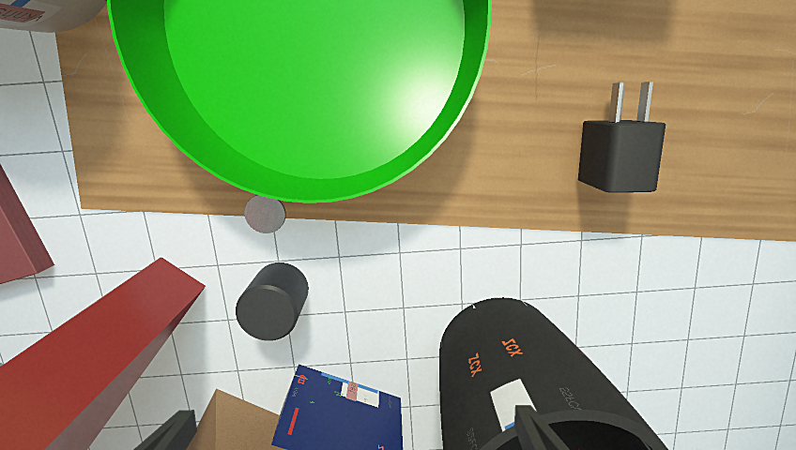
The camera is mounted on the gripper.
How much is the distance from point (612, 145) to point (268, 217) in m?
0.163 m
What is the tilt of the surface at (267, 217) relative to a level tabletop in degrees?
0°
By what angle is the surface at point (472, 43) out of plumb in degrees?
7°
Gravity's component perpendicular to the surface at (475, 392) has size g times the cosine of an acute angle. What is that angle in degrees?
88°
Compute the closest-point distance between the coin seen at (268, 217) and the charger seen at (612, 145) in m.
0.148 m
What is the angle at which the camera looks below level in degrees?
74°
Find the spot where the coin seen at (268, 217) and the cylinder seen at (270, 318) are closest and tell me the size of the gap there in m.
0.017 m
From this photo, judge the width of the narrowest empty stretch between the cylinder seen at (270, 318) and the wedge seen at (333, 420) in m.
0.034 m
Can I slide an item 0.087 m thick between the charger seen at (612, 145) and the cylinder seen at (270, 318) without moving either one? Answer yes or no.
yes
